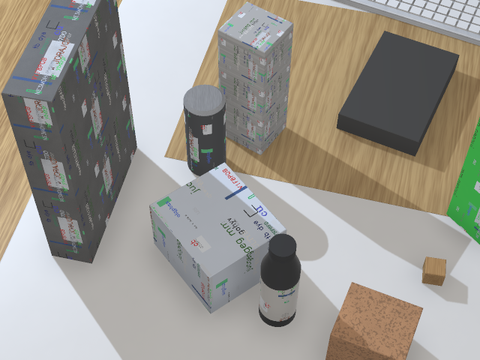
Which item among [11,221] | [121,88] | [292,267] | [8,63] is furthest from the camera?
[8,63]

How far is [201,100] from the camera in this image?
3.527ft

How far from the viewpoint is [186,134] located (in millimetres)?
1120

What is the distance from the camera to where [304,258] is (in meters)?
1.095

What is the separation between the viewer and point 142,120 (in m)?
1.233

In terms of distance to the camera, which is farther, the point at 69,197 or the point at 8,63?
the point at 8,63

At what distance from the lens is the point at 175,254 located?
104.6cm

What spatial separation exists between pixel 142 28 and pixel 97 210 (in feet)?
1.292

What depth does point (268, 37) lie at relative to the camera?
3.457 feet

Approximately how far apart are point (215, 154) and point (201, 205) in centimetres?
11.5

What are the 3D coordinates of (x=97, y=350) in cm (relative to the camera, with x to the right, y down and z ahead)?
(-16.9, 20.1, 101.5)

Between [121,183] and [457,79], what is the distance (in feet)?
1.719

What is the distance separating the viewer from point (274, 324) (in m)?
1.031

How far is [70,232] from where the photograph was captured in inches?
40.83

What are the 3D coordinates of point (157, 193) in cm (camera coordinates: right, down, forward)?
(-11.1, 1.8, 115.5)

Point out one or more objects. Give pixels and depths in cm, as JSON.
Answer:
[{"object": "box", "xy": [214, 235], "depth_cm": 101.2}, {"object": "cube", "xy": [433, 271], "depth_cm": 105.6}]

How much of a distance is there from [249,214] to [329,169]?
0.642 feet

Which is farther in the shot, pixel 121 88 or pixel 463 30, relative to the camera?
pixel 463 30
